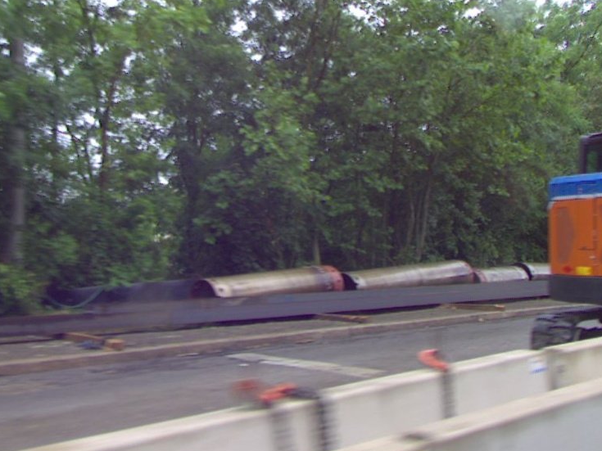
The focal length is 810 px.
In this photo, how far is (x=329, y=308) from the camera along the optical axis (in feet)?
47.7

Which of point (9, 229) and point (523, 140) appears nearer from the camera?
point (9, 229)

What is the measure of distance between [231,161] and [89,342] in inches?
333

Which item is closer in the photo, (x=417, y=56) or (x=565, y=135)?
(x=417, y=56)

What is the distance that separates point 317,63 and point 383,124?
7.83 feet

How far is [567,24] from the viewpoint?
39796 mm

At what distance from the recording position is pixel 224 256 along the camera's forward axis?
17673mm

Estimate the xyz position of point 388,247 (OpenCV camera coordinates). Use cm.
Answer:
(208, 52, 2061)

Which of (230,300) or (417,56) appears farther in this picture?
(417,56)

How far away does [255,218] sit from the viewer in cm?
1917

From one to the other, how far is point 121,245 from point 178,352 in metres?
5.04

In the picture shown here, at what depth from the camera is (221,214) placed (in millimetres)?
17075

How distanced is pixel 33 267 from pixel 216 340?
11.5ft

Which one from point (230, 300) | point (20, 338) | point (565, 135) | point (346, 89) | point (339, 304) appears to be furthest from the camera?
point (565, 135)

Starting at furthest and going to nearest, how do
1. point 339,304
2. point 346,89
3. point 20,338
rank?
1. point 346,89
2. point 339,304
3. point 20,338

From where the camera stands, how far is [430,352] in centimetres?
1062

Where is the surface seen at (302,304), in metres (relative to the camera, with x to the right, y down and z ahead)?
(0.00, 1.29, 13.99)

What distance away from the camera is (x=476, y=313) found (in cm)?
1553

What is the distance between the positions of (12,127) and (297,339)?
506 cm

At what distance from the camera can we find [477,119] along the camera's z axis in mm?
21685

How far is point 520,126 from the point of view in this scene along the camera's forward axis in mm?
22972

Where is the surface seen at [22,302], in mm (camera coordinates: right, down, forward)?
(-4245, 1144, 11983)

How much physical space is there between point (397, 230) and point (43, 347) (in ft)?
45.6
